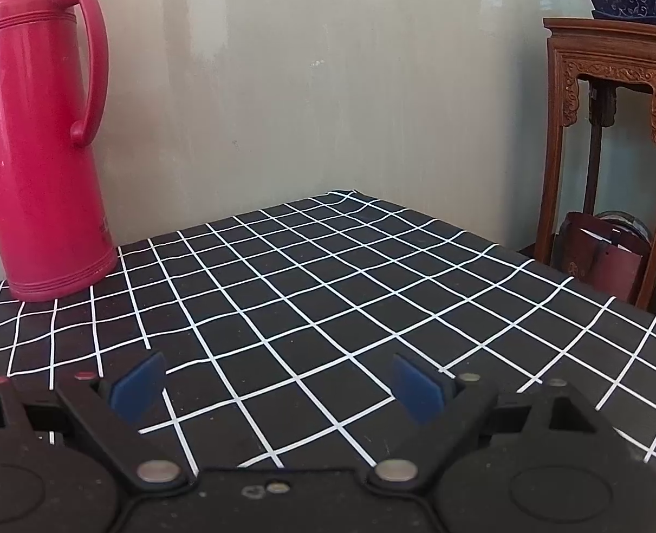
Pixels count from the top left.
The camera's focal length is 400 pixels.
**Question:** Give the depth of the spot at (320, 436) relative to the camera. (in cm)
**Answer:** 19.5 cm

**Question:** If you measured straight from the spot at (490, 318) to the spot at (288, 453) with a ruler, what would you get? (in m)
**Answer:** 0.178 m

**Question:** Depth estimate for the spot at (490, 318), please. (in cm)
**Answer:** 28.2 cm

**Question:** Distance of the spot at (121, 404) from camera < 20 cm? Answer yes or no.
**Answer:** yes

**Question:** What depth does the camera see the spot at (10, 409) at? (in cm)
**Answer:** 6.1 cm

